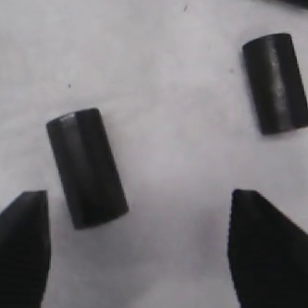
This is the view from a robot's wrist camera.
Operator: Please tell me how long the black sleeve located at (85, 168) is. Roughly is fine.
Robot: about 3cm
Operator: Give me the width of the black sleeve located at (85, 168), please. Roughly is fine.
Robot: about 2cm
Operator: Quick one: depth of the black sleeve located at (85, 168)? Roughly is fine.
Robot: about 13cm
